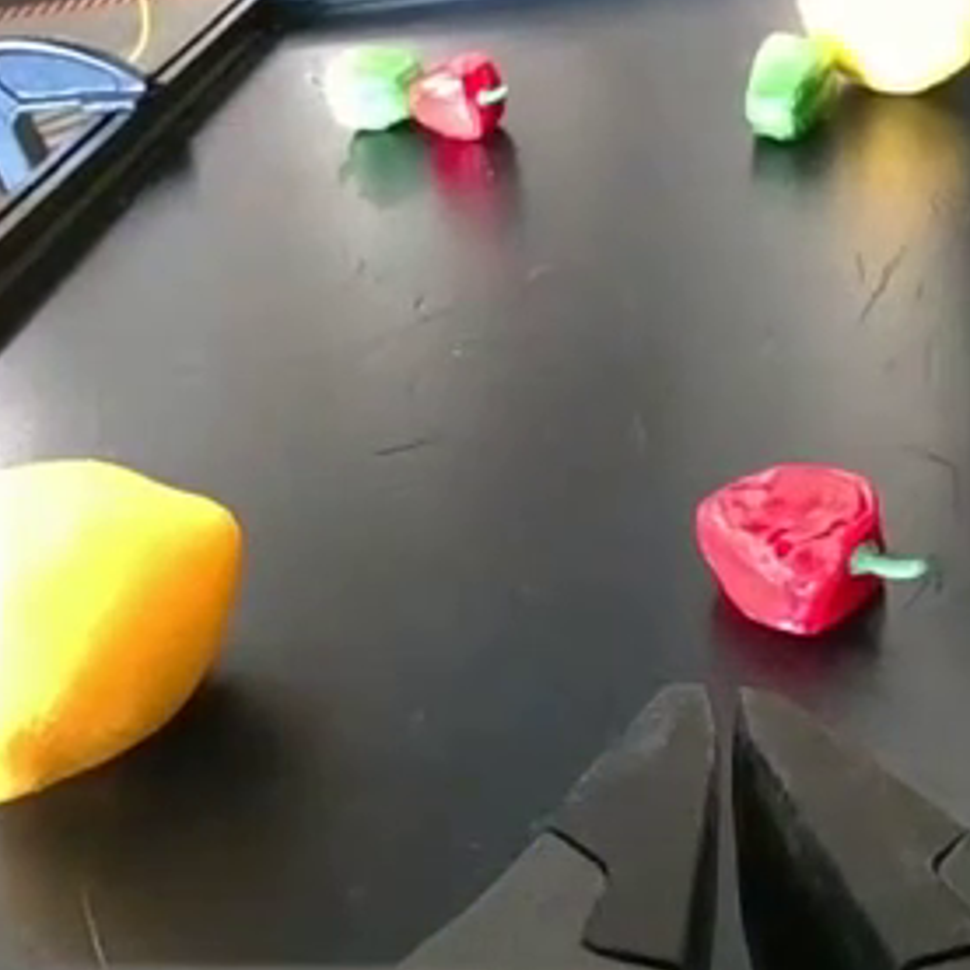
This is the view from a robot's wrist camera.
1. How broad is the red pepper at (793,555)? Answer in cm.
I'd say 3.5 centimetres.
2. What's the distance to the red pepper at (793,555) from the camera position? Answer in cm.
20.7 centimetres or so.
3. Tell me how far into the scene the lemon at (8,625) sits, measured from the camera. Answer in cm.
That's 19.0 centimetres.
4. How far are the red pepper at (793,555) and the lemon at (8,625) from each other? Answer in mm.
Looks like 136 millimetres.
